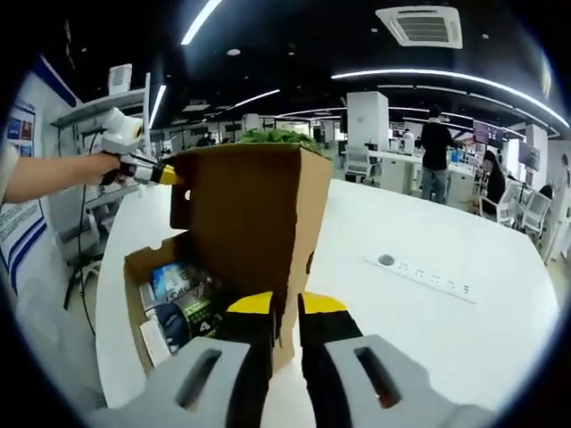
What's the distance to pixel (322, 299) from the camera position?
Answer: approx. 94 millimeters
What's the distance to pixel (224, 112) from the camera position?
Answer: approx. 5453 millimeters
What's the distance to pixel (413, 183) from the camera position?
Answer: approx. 2763 millimeters
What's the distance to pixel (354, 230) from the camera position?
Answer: approx. 512 millimeters
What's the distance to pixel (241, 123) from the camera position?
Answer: approx. 5542 millimeters
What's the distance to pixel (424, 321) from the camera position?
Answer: approx. 203 millimeters
